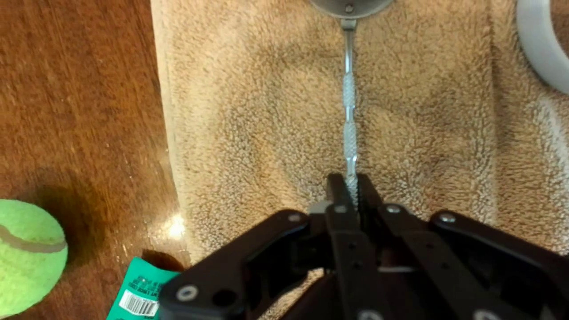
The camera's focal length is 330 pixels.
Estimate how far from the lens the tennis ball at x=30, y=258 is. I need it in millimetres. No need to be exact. 166 millimetres
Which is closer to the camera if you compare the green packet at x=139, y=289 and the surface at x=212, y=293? the surface at x=212, y=293
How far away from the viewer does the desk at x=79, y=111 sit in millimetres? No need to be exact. 198 millimetres
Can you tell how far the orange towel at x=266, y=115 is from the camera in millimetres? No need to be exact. 189 millimetres
